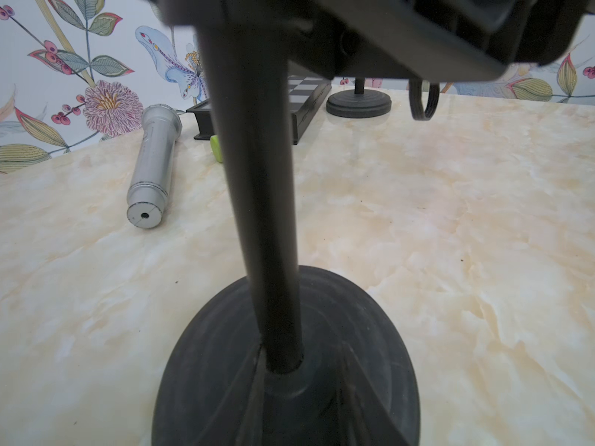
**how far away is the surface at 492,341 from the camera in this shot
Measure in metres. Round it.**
0.13 m

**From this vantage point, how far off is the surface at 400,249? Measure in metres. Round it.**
0.18 m

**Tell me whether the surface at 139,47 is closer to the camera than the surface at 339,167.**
No

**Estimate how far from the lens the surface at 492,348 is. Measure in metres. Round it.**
0.13 m

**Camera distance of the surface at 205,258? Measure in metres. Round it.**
0.19 m

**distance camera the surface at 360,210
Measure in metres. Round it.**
0.22 m

